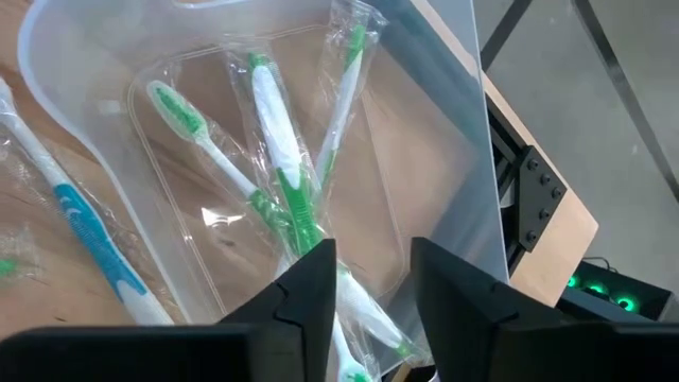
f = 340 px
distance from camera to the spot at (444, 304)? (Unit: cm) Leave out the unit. 7.8
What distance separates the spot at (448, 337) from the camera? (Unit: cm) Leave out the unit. 7.7
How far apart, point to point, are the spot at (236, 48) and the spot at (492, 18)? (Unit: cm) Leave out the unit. 143.9
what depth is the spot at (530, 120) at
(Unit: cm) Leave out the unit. 153.4
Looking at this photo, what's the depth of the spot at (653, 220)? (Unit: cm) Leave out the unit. 226.2
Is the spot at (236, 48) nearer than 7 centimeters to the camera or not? no
